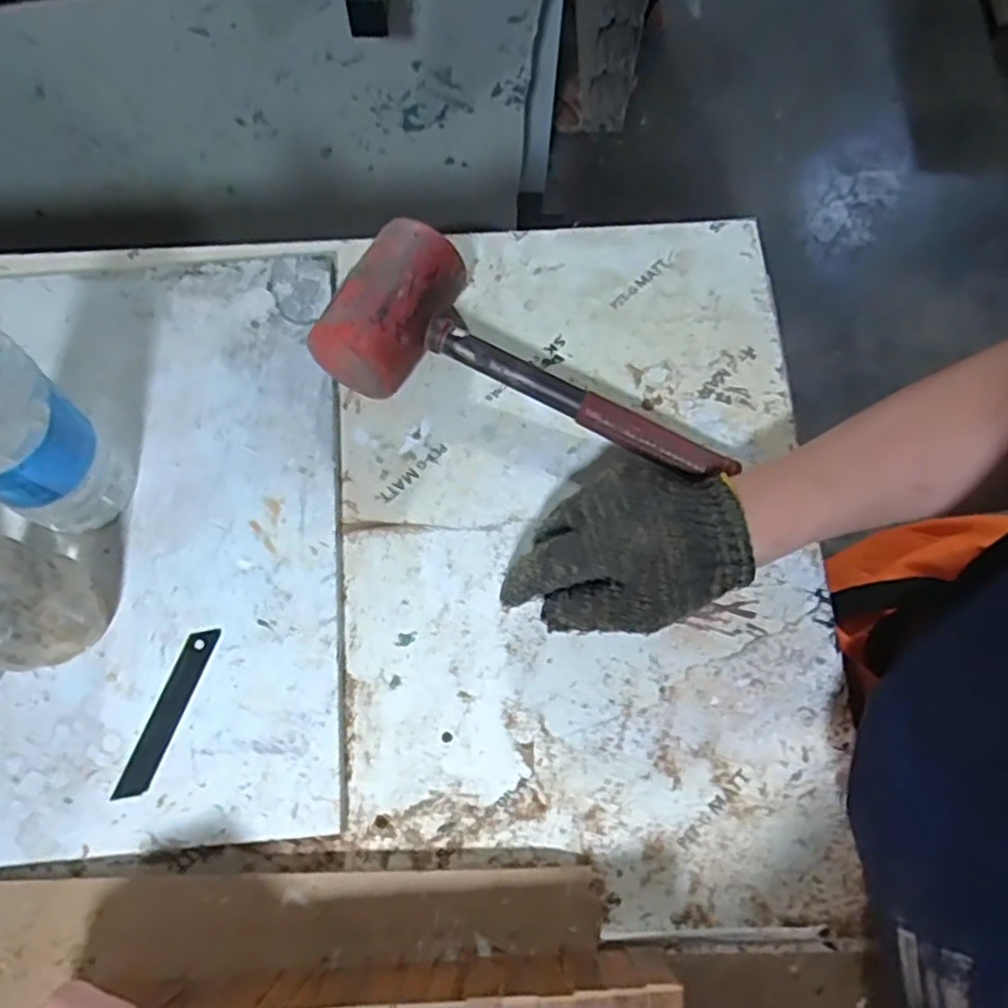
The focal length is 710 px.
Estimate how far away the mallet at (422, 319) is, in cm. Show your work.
Endpoints: (398, 219), (734, 475)
True size ≈ 26.9 cm
Size in pixels = √((734 − 398)² + (475 − 219)²) = 422 px
Depth = focal length × true size / size in pixels = 710 × 26.9 / 422 = 45.3 cm
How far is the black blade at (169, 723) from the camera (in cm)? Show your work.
Endpoints: (207, 630), (126, 798)
True size ≈ 10.8 cm
Size in pixels = √((207 − 126)² + (798 − 630)²) = 187 px
Depth = focal length × true size / size in pixels = 710 × 10.8 / 187 = 41.0 cm
